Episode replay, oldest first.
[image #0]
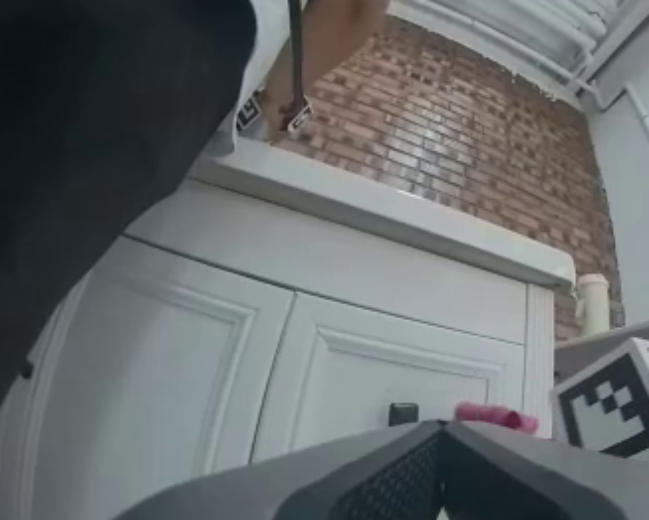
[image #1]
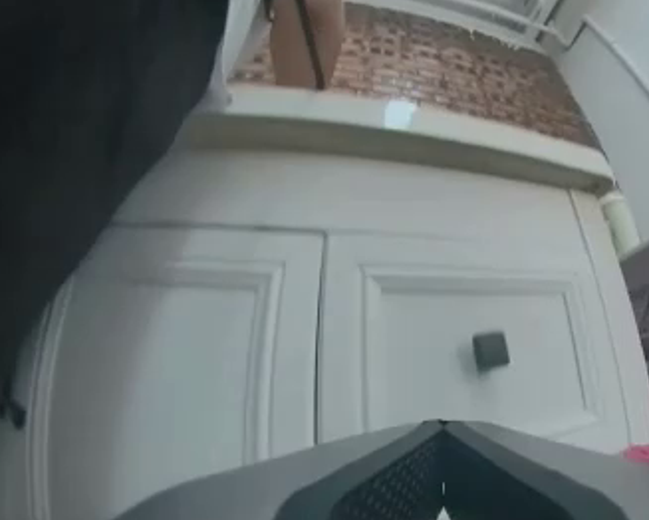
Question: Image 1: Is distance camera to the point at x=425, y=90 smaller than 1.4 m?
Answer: yes

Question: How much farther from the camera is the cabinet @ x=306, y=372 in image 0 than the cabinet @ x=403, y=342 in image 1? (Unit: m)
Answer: 0.073 m

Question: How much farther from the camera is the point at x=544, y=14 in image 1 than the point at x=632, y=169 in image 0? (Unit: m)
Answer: 0.363 m

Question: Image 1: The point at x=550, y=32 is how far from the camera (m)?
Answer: 1.361 m

